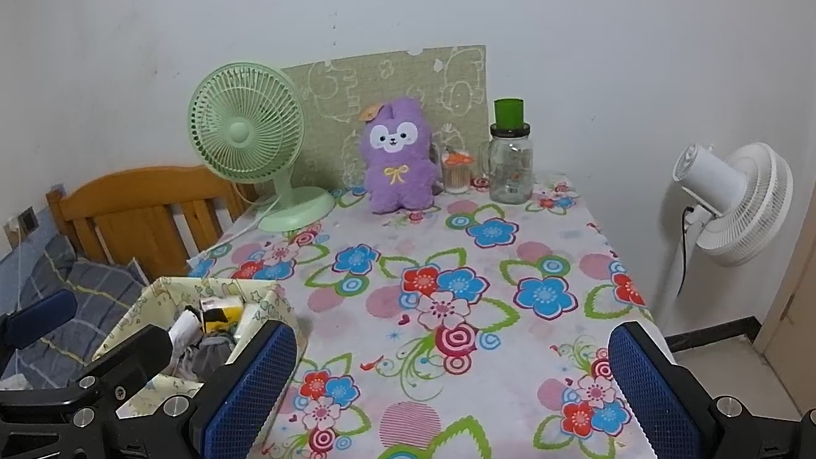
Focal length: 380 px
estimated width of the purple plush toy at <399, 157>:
12.6 cm
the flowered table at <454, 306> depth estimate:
46.8 cm
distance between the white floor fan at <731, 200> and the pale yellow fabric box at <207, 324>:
91.5 cm
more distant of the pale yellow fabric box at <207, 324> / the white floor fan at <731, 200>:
The white floor fan
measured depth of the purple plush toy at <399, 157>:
69.1 cm
